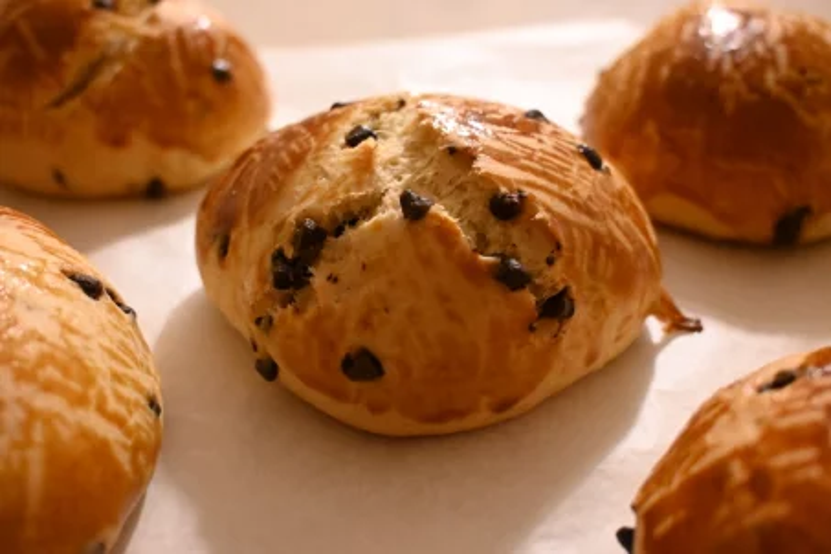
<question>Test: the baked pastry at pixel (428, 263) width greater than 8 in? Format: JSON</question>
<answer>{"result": false}</answer>
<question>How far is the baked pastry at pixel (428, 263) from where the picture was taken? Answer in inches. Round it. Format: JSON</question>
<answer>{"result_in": 11}</answer>
